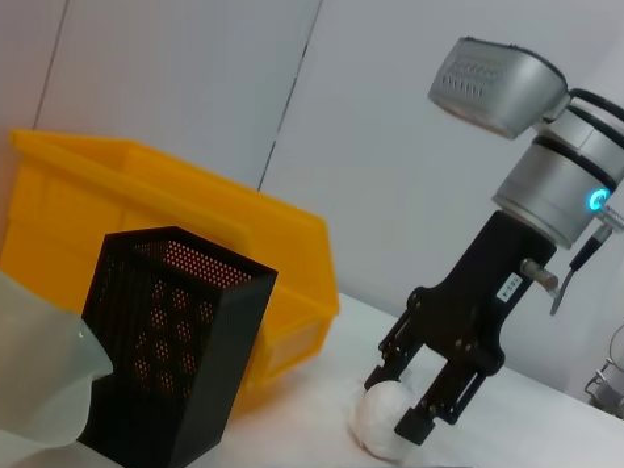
Prompt: Who is nearer to the camera, the white paper ball at pixel (380, 421) or pixel (431, 180)?
Response: the white paper ball at pixel (380, 421)

Prompt: If I'm looking through this camera, how far away is pixel (79, 268)?
Response: around 52.1 centimetres

Prompt: Given pixel (427, 203) and pixel (552, 161), return the one farther from the camera.
Response: pixel (427, 203)

Prompt: Depth reading at pixel (117, 452)?
Response: around 40.9 centimetres

Prompt: What is the depth value of pixel (369, 58)?
Response: around 88.4 centimetres

Prompt: Give me the depth of pixel (151, 88).
Response: around 67.1 centimetres

